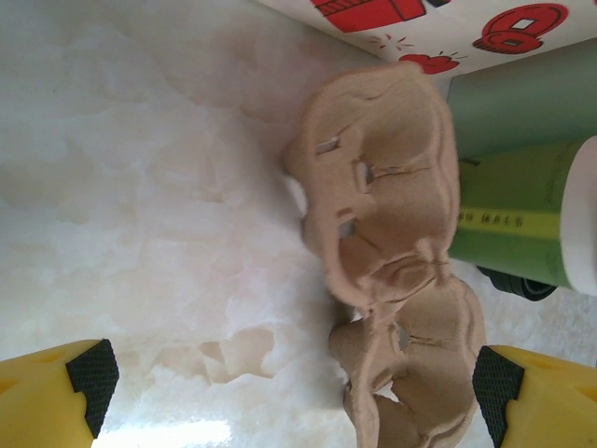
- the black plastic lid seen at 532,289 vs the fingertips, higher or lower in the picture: higher
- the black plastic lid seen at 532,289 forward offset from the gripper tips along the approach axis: 16.1 cm
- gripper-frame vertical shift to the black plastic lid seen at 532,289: down by 9.3 cm
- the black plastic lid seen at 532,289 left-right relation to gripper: right
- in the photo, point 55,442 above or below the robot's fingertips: below
